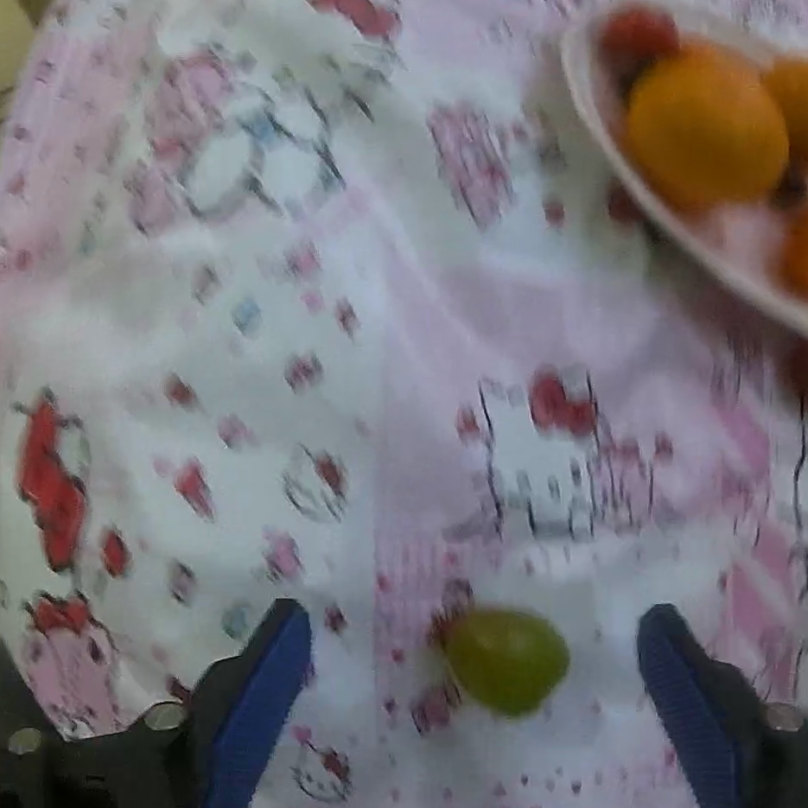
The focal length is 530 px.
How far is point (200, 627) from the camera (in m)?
0.127
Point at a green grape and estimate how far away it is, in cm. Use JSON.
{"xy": [509, 662], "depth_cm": 12.7}
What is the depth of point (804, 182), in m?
0.186
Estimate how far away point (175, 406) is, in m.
0.130
